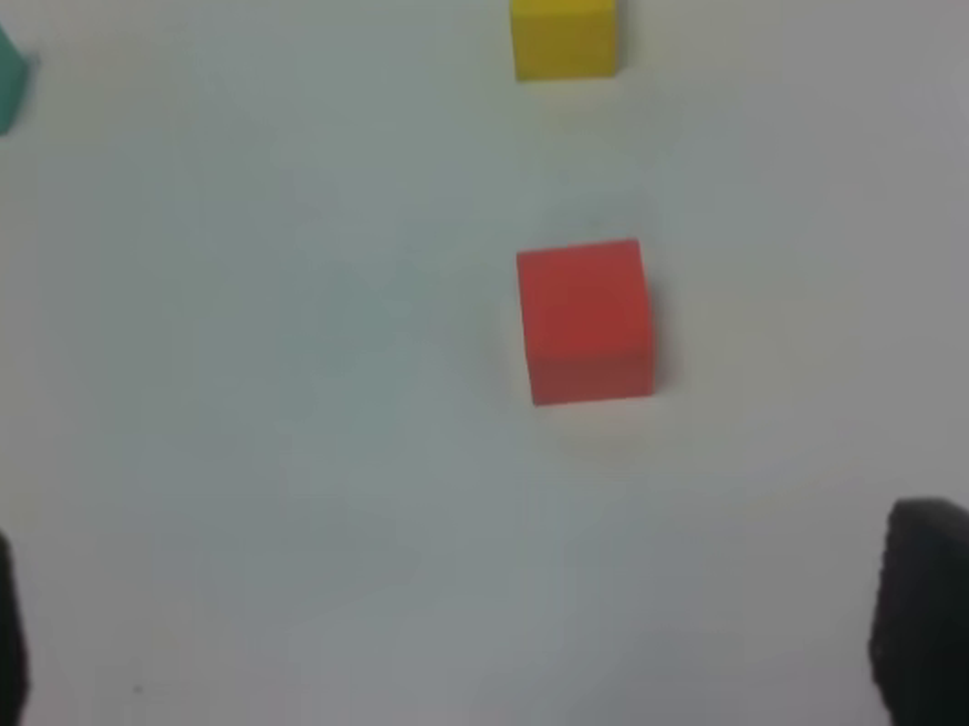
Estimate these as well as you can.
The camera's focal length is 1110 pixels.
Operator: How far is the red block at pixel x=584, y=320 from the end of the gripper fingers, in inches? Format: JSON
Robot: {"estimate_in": 9.4}
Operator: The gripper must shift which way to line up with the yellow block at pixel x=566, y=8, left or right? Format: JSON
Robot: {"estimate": "right"}
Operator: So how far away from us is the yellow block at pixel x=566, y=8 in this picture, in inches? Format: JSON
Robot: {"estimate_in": 16.6}
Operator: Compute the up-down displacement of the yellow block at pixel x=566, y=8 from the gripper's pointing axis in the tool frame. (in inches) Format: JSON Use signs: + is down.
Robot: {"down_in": -0.4}
